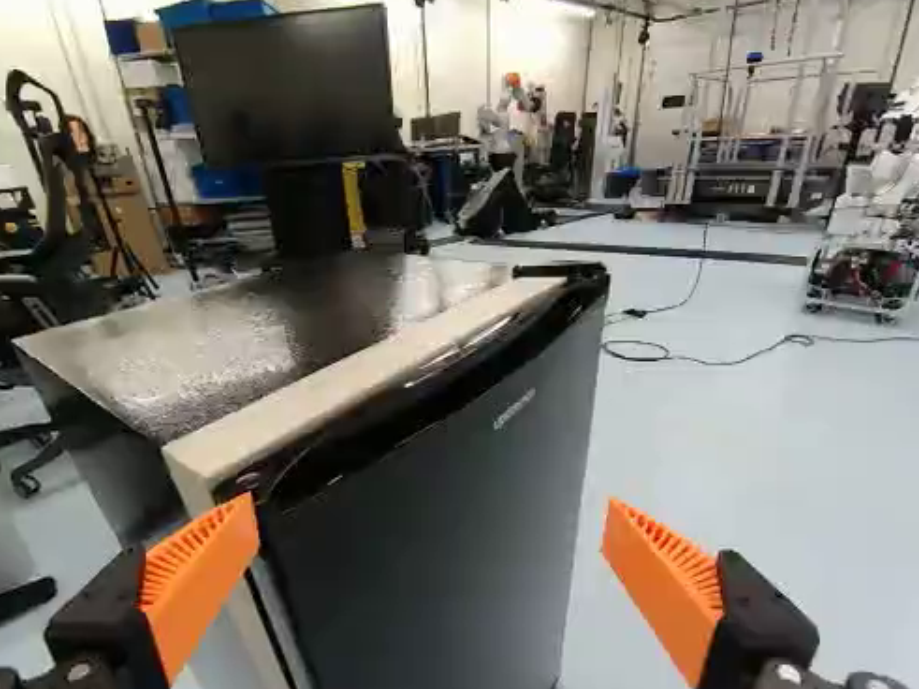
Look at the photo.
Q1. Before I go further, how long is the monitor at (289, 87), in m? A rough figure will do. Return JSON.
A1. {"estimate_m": 1.6}

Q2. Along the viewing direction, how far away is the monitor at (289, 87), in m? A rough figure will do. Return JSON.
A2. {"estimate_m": 3.4}

